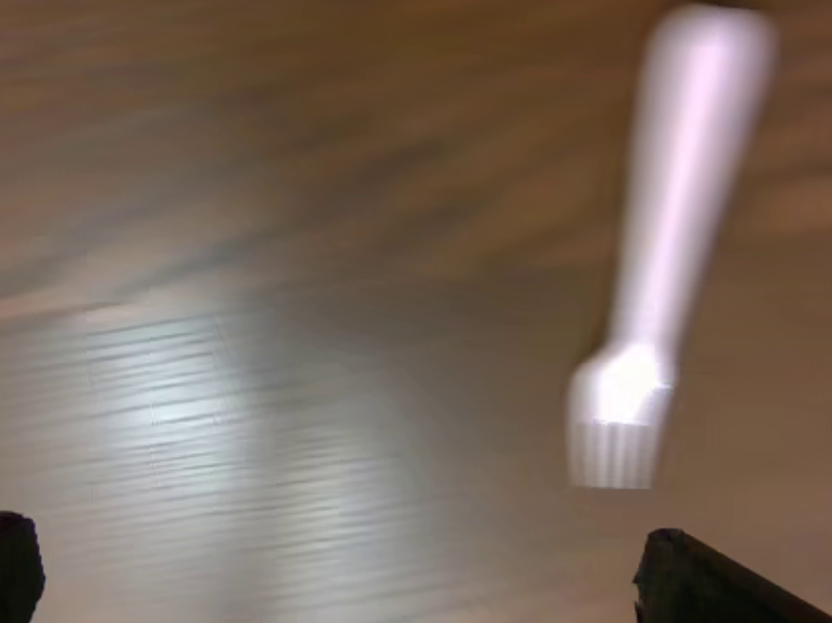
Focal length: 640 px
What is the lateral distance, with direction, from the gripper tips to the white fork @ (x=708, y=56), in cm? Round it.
11 right
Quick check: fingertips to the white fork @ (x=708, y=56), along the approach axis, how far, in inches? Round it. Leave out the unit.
5
